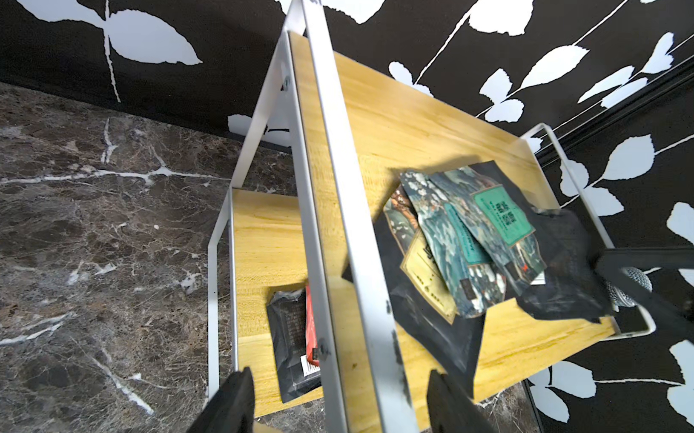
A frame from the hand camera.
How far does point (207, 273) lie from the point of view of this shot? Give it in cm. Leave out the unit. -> 40.4
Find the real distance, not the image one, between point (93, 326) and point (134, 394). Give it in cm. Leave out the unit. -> 8.4
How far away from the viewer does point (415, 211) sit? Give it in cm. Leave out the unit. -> 14.8
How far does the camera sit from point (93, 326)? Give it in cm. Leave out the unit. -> 32.0
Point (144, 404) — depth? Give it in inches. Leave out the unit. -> 12.4
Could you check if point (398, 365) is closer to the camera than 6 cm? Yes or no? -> No
